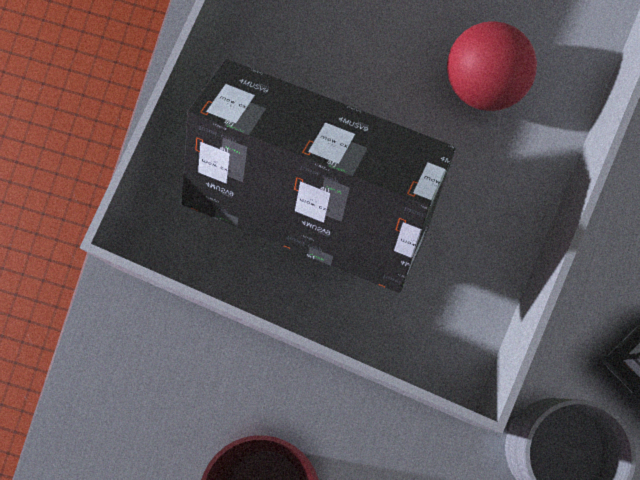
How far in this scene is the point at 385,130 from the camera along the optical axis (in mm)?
694

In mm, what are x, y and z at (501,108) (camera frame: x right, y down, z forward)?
(136, -98, 801)

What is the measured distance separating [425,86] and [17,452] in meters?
0.841

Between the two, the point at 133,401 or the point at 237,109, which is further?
the point at 133,401

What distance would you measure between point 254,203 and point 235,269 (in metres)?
0.112

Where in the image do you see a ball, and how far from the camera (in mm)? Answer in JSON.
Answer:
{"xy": [492, 66], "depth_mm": 774}

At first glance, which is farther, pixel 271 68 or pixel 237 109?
pixel 271 68

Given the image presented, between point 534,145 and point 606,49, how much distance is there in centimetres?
9.7

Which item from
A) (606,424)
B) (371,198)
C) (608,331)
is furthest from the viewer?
(608,331)

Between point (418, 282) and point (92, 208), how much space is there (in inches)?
29.11

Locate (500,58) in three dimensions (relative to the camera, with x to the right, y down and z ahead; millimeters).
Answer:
(130, -131, 774)

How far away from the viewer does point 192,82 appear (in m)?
0.792

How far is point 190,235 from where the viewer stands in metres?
0.823

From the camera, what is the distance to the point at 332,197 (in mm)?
686

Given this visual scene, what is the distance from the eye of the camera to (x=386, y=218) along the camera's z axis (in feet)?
2.233

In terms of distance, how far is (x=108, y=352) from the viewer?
0.814m

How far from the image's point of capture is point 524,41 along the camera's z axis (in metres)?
0.785

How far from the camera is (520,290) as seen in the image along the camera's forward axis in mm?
818
